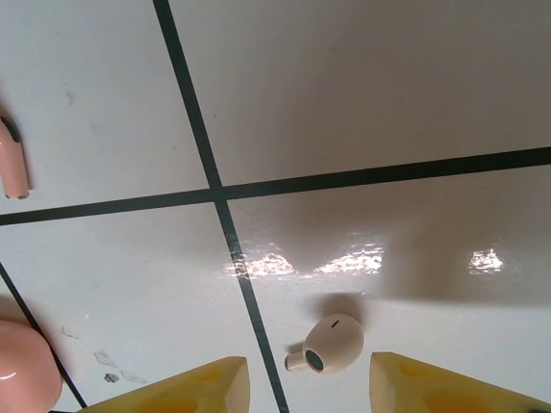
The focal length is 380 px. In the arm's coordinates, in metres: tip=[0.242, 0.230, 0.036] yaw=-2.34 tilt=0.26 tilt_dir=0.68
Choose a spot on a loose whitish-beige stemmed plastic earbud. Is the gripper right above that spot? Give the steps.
Loose whitish-beige stemmed plastic earbud: at (331, 344)
Spot straight below the gripper: (321, 335)
Gap right in the picture ≈ 0.004 m
Gap up in the picture ≈ -0.002 m
Picture right, in the arm's axes = (cos(yaw), sin(yaw)) = (cos(-2.34), sin(-2.34)) = (-0.696, -0.718)
Picture up, in the arm's axes = (-sin(yaw), cos(yaw)) = (0.718, -0.696)
Move = gap right × picture right + gap up × picture up = 0.004 × (-0.696, -0.718) + (-0.002) × (0.718, -0.696) = (-0.004, -0.001) m
Goal = tip + move = (0.242, 0.230) + (-0.004, -0.001) = (0.238, 0.229) m
Length of the move = √((-0.004)² + (-0.001)²) = 0.004 m
Lined up (within 0.02 m)? 0.004 < 0.02, so yes
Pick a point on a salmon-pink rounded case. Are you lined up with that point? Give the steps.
Salmon-pink rounded case: at (16, 371)
Spot straight below the gripper: (321, 335)
Gap right in the picture ≈ -0.116 m
Gap up in the picture ≈ -0.033 m
Picture right, in the arm's axes = (cos(yaw), sin(yaw)) = (cos(-2.34), sin(-2.34)) = (-0.696, -0.718)
Picture up, in the arm's axes = (-sin(yaw), cos(yaw)) = (0.718, -0.696)
Move = gap right × picture right + gap up × picture up = -0.116 × (-0.696, -0.718) + (-0.033) × (0.718, -0.696) = (0.057, 0.106) m
Goal = tip + move = (0.242, 0.230) + (0.057, 0.106) = (0.299, 0.336) m
Length of the move = √(0.057² + 0.106²) = 0.120 m
Lined up (within 0.02 m)? 0.120 ≥ 0.02, so no
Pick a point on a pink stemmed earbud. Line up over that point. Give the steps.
Pink stemmed earbud: at (10, 159)
Spot straight below the gripper: (321, 335)
Gap right in the picture ≈ -0.096 m
Gap up in the picture ≈ 0.046 m
Picture right, in the arm's axes = (cos(yaw), sin(yaw)) = (cos(-2.34), sin(-2.34)) = (-0.696, -0.718)
Picture up, in the arm's axes = (-sin(yaw), cos(yaw)) = (0.718, -0.696)
Move = gap right × picture right + gap up × picture up = -0.096 × (-0.696, -0.718) + 0.046 × (0.718, -0.696) = (0.100, 0.037) m
Goal = tip + move = (0.242, 0.230) + (0.100, 0.037) = (0.342, 0.267) m
Length of the move = √(0.100² + 0.037²) = 0.107 m
Lined up already (within 0.02 m)? 0.107 ≥ 0.02, so no
